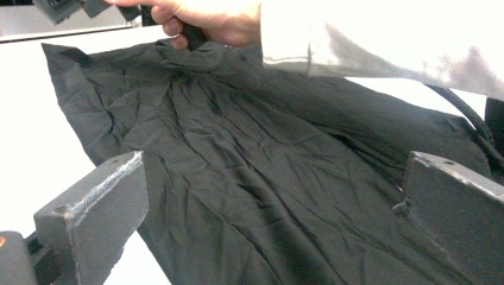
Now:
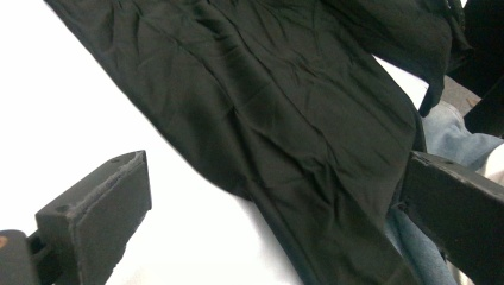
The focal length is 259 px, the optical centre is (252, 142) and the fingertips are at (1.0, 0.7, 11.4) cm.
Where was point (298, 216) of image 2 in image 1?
out of view
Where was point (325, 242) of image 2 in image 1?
out of view
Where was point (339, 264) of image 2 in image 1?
out of view
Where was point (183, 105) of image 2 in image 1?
out of view
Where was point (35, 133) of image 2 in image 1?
out of view
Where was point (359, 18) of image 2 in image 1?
[392, 159]
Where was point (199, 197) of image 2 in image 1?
out of view
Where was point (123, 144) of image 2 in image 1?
out of view
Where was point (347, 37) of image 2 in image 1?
[385, 184]
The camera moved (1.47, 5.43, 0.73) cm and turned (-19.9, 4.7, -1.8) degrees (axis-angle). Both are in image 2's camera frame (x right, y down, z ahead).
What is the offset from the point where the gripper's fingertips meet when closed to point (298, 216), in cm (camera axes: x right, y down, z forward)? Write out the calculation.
Same point in image 1: out of view, so can't triangulate
Estimated depth ≈ 13.4 cm
Right of the camera = (x - centre x) · depth / focal length = (298 - 252) · 13.4 / 259 = 2.4 cm
Down from the camera = (y - centre y) · depth / focal length = (216 - 142) · 13.4 / 259 = 3.8 cm
Offset = (right, down, depth) - fingertips = (2.4, 3.8, 13.4) - (1.0, 0.7, 11.4) = (1.4, 3.1, 2.0) cm
Between the fingers? no
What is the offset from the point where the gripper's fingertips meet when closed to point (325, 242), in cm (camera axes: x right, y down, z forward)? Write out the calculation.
Same point in image 1: out of view, so can't triangulate
Estimated depth ≈ 13.1 cm
Right of the camera = (x - centre x) · depth / focal length = (325 - 252) · 13.1 / 259 = 3.7 cm
Down from the camera = (y - centre y) · depth / focal length = (242 - 142) · 13.1 / 259 = 5.1 cm
Offset = (right, down, depth) - fingertips = (3.7, 5.1, 13.1) - (1.0, 0.7, 11.4) = (2.7, 4.4, 1.7) cm
Between the fingers? no
